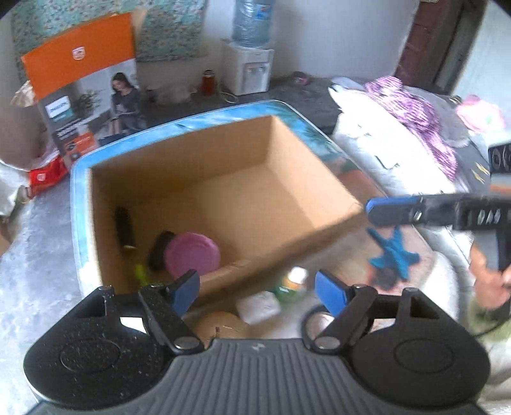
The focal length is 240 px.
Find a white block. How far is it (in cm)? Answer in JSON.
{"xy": [259, 303], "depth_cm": 26.8}
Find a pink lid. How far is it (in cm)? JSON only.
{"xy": [192, 255], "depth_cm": 33.8}
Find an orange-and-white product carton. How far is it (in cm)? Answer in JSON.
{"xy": [83, 96], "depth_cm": 67.7}
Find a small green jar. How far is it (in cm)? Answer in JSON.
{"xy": [294, 284], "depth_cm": 25.3}
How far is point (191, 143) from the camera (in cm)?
35.4
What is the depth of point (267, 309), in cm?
26.6
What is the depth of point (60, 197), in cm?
91.5
